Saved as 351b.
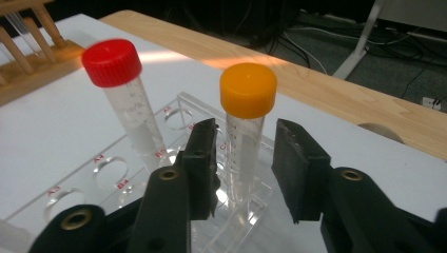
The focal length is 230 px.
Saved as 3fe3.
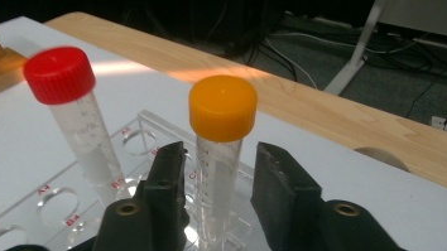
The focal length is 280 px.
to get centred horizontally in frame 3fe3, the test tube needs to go right.
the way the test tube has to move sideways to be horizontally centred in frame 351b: right.
